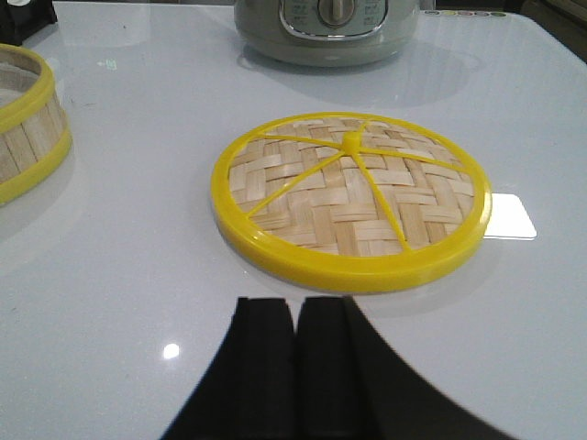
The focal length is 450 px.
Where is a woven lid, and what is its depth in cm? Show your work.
Pixel: (347, 202)
Endpoints: (214, 202), (490, 202)
Apparent size = 490 - 214 = 276 px
Real size ≈ 20.7 cm
Distance from the camera = focal length · real size / apparent size = 450 · 20.7 / 276 = 33.8 cm
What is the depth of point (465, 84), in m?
0.557
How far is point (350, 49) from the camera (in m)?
0.537
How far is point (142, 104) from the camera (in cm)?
50.2
